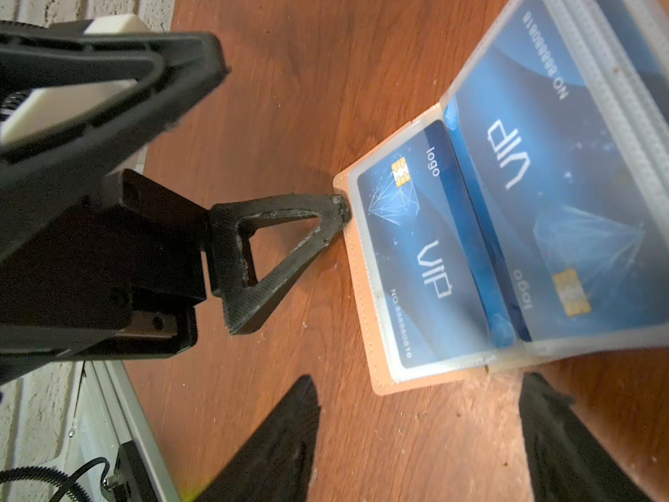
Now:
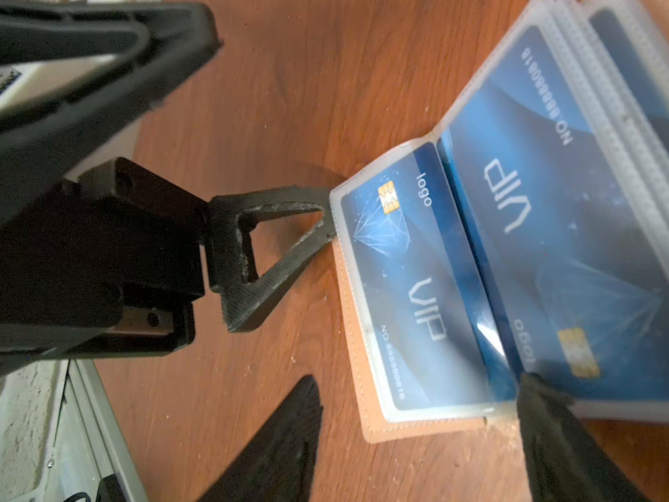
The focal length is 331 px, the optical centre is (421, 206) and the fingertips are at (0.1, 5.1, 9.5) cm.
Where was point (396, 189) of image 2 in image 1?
[408, 164]
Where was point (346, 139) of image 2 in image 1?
[357, 114]
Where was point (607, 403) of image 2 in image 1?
[597, 336]
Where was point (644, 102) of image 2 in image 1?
[636, 59]
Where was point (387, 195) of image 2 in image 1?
[400, 170]
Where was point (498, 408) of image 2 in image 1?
[499, 356]
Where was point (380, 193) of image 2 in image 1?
[393, 169]
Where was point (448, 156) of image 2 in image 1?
[454, 123]
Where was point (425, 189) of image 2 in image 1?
[434, 161]
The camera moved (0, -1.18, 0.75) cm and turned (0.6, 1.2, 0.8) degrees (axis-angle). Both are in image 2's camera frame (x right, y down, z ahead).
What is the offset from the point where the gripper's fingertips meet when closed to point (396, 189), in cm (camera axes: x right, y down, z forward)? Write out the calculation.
In image 1: (408, 164)
Lens distortion: small, but non-square pixels can throw off triangulation
Depth ≈ 12.4 cm
Right of the camera = (x - centre x) * depth / focal length = (396 - 421) * 12.4 / 331 = -0.9 cm
Down from the camera = (y - centre y) * depth / focal length = (189 - 206) * 12.4 / 331 = -0.6 cm
From the fingertips = (right, down, depth) - fingertips = (-0.9, -0.6, 12.4) - (0.1, 5.1, 9.5) = (-1.0, -5.7, 2.9) cm
If I closed now, would that point be between the fingertips? no
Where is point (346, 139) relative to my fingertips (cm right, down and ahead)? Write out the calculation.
In image 1: (357, 114)
Lens distortion: small, but non-square pixels can throw off triangulation
Depth ≈ 17.5 cm
Right of the camera ≈ -3.9 cm
Down from the camera ≈ -3.3 cm
From the fingertips = (right, down, depth) - fingertips = (-3.9, -3.3, 17.5) - (0.1, 5.1, 9.5) = (-4.0, -8.4, 8.0) cm
If I closed now, would that point be between the fingertips? no
